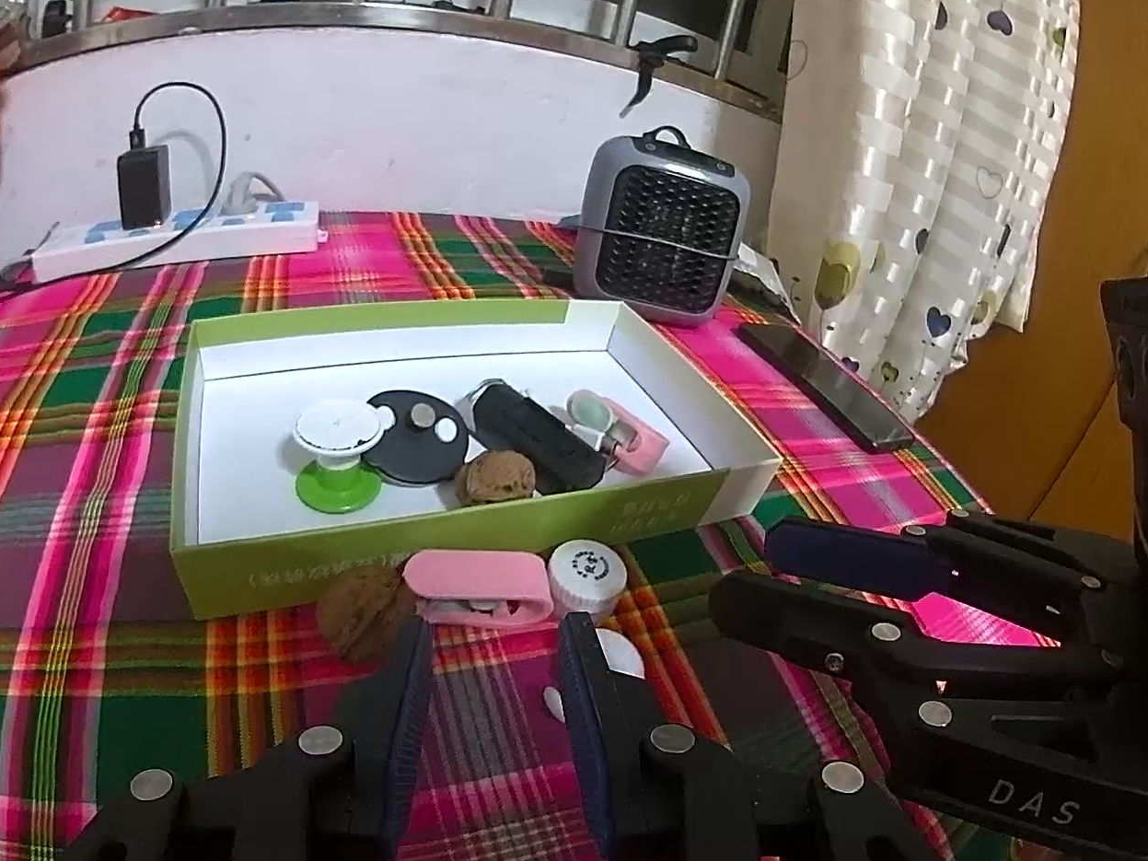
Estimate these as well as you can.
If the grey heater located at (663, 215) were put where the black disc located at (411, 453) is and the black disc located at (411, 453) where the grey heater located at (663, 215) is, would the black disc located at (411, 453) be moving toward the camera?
no
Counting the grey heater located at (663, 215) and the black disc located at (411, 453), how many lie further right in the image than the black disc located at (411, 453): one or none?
one
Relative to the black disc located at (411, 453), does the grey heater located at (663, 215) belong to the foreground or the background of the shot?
the background
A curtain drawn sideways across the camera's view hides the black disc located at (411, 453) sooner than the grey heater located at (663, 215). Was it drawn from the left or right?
left
